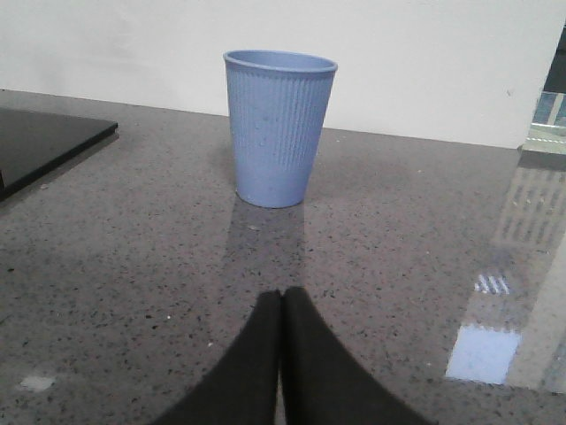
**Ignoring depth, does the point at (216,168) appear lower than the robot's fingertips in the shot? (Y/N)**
N.

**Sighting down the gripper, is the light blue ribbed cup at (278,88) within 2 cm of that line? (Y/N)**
N

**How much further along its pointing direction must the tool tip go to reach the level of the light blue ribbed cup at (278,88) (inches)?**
7.6 in in the pointing direction.

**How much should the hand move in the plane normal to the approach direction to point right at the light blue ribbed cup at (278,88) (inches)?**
Move the gripper 0.1 in left and 1.6 in up.

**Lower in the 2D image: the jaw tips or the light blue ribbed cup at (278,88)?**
In the 2D image, the jaw tips appear lower than the light blue ribbed cup at (278,88).

